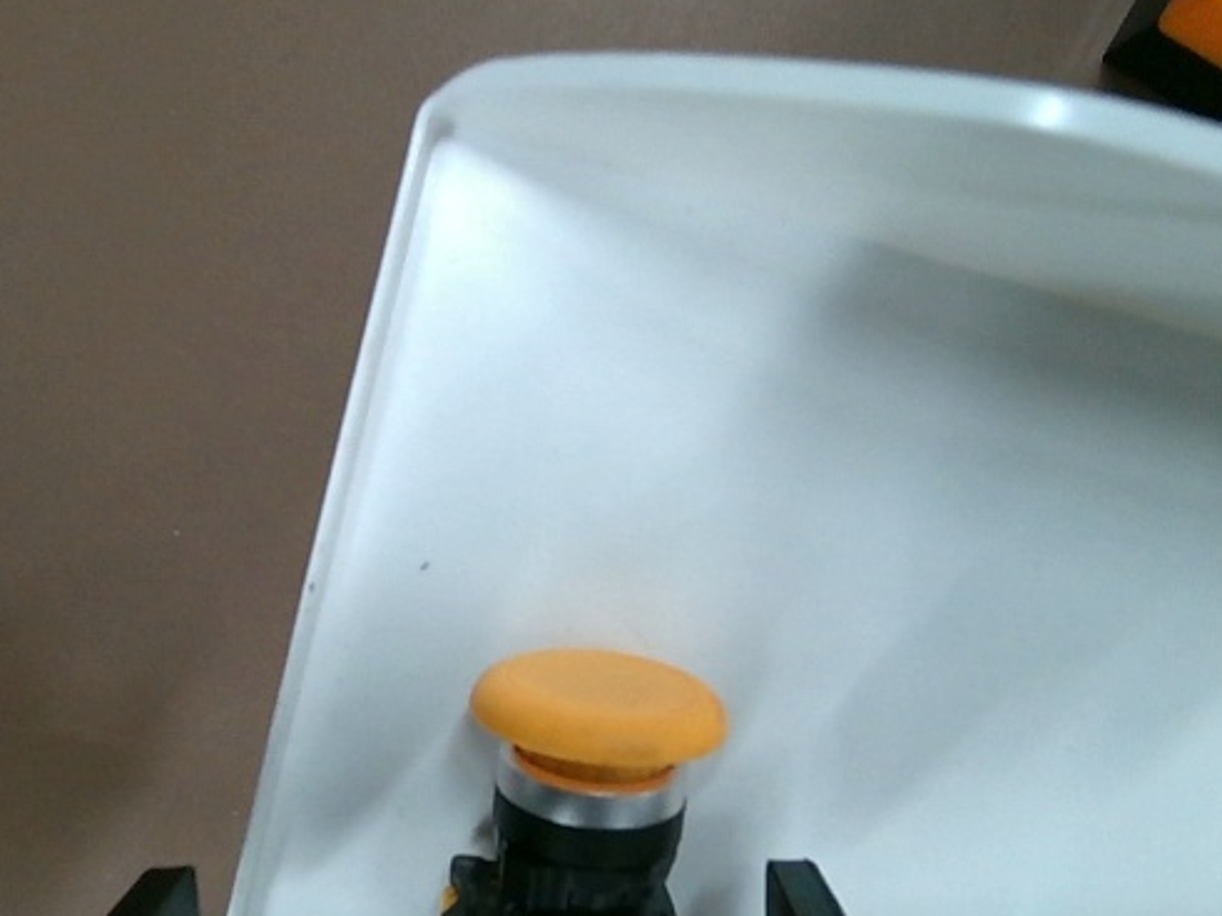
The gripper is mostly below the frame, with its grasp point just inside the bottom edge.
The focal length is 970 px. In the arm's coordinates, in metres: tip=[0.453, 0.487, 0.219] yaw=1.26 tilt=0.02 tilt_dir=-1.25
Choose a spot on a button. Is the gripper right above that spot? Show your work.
Button: pixel (581, 830)
Going straight down, the gripper lands at: (482, 879)
Gap right in the image ≈ 0.016 m
Gap up in the image ≈ 0.018 m
Image right, in the arm's axes = (cos(yaw), sin(yaw)) = (cos(1.26), sin(1.26)) = (0.306, 0.952)
Image up, in the arm's axes = (-sin(yaw), cos(yaw)) = (-0.952, 0.306)
Move = gap right · image right + gap up · image up = 0.016 · (0.306, 0.952) + 0.018 · (-0.952, 0.306) = (-0.012, 0.021) m
Goal = tip + move = (0.453, 0.487) + (-0.012, 0.021) = (0.441, 0.508) m
Length of the move = √((-0.012)² + 0.021²) = 0.024 m
Lined up (within 0.02 m)? 0.024 ≥ 0.02, so no
